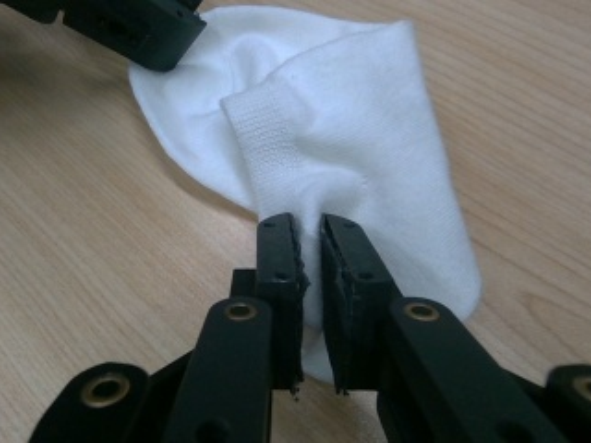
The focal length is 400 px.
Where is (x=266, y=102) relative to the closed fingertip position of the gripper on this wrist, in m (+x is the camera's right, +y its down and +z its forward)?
(-0.009, -0.035, -0.018)

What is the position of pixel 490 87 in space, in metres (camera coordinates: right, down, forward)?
(0.069, -0.047, 0.146)

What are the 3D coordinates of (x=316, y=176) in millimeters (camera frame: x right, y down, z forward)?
(5, -11, 94)

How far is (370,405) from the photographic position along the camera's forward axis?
0.338 feet

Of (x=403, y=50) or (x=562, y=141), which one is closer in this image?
(x=403, y=50)

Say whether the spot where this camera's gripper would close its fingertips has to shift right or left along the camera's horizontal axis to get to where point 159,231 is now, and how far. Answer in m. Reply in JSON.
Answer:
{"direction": "left", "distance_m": 0.044}

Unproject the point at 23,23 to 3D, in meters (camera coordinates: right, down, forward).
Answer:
(-0.114, -0.083, 0.160)

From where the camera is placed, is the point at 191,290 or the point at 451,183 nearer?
the point at 451,183

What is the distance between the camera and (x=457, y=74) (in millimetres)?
148

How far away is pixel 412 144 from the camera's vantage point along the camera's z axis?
95 mm

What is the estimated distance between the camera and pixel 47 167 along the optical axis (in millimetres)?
131

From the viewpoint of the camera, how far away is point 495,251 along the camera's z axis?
4.75 inches

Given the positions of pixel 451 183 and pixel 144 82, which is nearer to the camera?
pixel 451 183

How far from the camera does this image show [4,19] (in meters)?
0.160

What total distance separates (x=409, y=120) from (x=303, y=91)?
1.02 inches

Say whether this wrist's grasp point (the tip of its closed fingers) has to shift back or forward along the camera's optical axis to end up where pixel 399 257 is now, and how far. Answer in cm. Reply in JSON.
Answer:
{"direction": "back", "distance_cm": 2.3}

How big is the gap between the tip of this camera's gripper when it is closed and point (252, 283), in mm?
34

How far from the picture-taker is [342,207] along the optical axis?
0.094 m

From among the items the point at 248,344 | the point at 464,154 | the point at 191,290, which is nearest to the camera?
the point at 248,344

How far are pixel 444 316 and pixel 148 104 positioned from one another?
0.114 metres

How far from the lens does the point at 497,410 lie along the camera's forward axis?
0.159 ft

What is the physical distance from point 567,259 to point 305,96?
0.293ft

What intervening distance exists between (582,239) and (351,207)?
7.7 centimetres

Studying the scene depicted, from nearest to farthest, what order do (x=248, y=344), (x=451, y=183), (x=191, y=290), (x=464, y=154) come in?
(x=248, y=344) → (x=451, y=183) → (x=191, y=290) → (x=464, y=154)

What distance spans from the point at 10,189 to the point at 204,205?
66 millimetres

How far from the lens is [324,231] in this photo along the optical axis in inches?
3.50

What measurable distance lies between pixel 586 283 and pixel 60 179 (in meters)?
0.164
